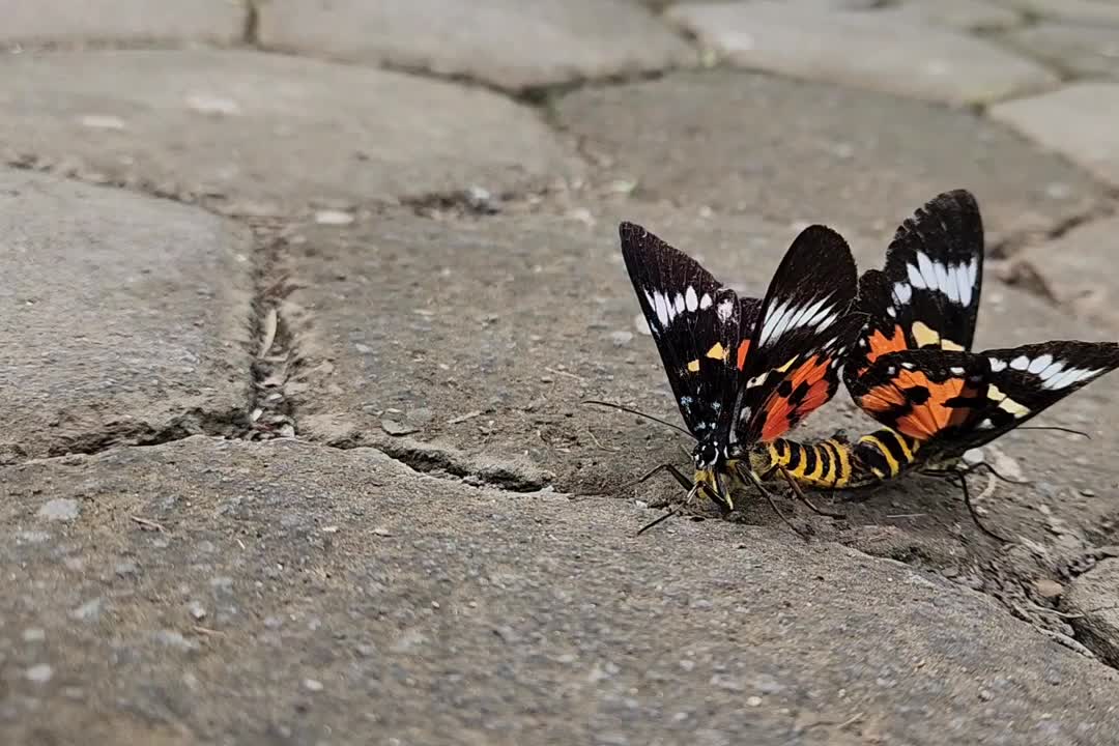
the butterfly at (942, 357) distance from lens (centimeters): 19
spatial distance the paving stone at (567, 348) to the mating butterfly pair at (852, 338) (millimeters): 46
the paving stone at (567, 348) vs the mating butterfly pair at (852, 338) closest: mating butterfly pair
